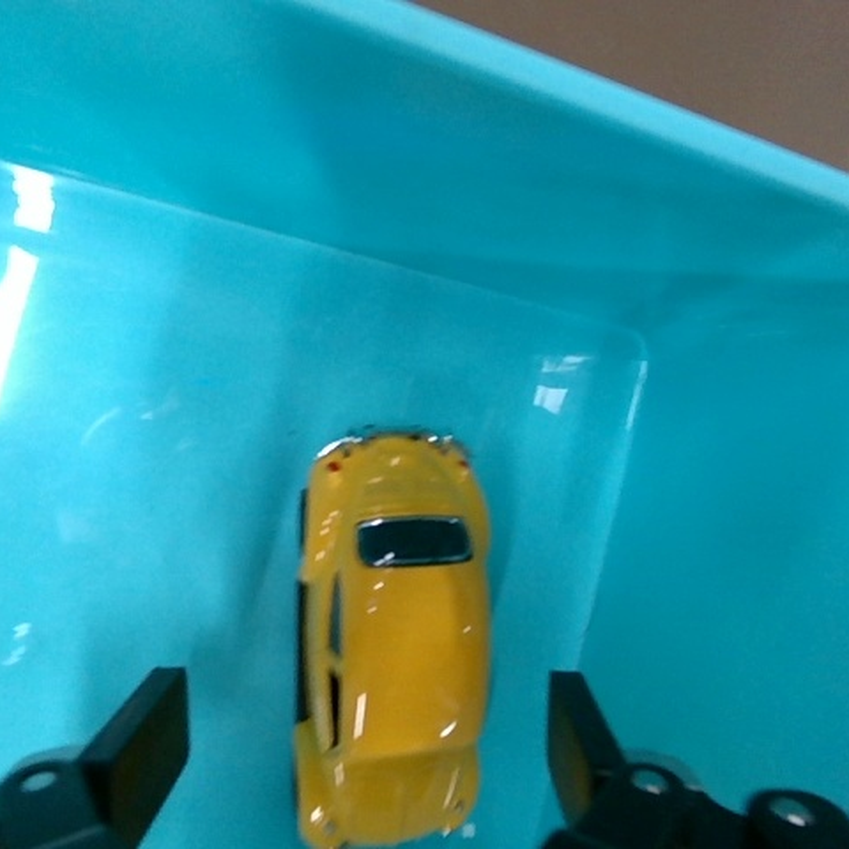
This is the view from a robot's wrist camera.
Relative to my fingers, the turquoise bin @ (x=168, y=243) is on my left.
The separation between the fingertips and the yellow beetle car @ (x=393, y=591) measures 0.044 meters.
